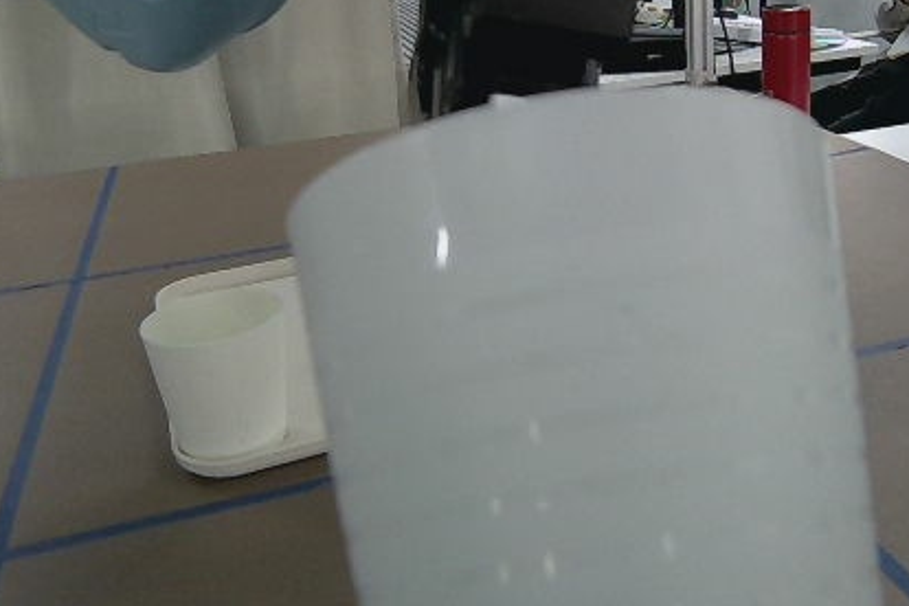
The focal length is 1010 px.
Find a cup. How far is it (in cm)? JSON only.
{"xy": [604, 429], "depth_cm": 13.2}
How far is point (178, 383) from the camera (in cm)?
55.1
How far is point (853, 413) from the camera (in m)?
0.147
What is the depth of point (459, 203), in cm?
12.8
